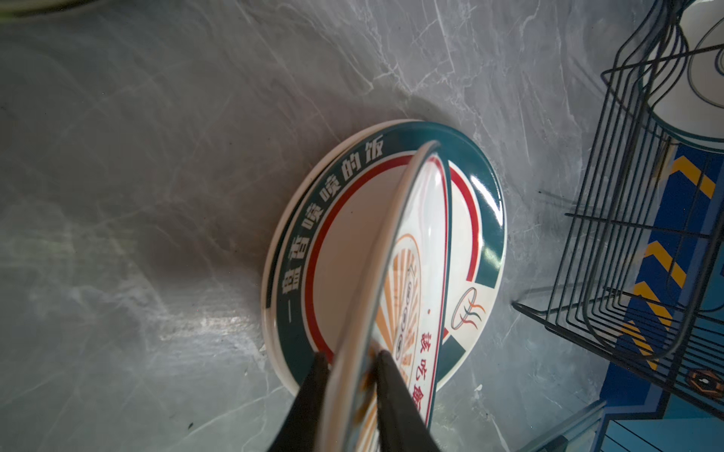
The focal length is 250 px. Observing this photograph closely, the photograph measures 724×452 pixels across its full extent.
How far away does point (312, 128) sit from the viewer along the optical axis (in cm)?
13.6

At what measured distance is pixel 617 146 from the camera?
1.091 feet

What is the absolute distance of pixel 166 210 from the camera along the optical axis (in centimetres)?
11.1

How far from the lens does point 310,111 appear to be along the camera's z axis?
134 mm

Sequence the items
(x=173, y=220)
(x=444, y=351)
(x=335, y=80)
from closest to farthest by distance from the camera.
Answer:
(x=173, y=220)
(x=335, y=80)
(x=444, y=351)

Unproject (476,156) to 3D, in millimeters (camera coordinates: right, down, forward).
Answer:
(82, -40, 167)

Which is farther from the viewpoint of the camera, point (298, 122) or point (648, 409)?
point (648, 409)

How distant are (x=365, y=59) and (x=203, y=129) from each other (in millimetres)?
92

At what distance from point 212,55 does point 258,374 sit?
15.4 centimetres

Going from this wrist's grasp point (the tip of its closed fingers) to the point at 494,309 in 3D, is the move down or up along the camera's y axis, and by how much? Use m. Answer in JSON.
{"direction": "down", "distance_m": 0.033}

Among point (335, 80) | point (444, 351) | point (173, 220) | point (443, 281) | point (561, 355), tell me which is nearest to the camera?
point (173, 220)

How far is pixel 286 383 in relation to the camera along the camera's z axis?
13.2 centimetres

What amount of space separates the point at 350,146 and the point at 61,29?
109 mm

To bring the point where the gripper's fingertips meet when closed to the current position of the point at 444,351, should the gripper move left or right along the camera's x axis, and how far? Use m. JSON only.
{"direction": "right", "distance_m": 0.070}

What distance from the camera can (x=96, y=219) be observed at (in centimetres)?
10.1

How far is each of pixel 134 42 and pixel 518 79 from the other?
0.834 ft

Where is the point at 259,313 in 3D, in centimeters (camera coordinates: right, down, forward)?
(-5.2, 4.8, 14.0)

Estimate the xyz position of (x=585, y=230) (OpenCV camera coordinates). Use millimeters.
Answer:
(308, 10, 335)

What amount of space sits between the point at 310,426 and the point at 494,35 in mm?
247

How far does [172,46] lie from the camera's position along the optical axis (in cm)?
10.2

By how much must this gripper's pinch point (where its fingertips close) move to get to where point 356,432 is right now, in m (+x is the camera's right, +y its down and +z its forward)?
(0.002, 0.009, -0.017)

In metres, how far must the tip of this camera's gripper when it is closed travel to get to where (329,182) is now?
0.07

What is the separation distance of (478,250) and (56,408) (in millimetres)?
246

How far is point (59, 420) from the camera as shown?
10.7cm

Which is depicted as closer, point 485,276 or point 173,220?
point 173,220

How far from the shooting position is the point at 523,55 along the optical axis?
0.21m
